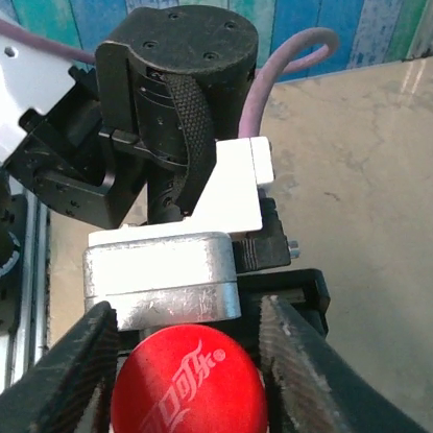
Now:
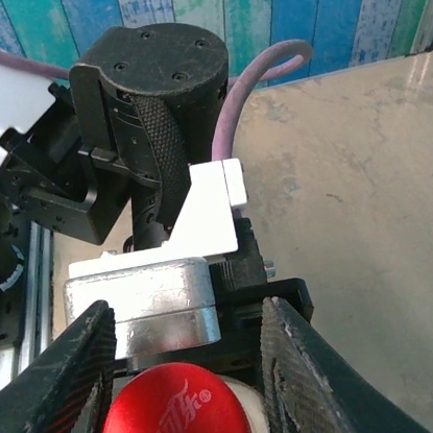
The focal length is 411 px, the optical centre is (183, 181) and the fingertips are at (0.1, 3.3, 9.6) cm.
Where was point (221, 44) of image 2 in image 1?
[251, 27]
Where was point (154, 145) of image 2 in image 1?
[185, 123]
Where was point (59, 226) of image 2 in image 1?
[73, 211]
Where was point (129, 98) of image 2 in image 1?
[159, 76]
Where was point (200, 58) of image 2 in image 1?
[231, 40]
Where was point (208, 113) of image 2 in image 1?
[236, 94]
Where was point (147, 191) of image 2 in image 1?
[165, 175]
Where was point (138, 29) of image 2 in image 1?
[165, 10]
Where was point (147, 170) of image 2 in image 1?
[170, 153]
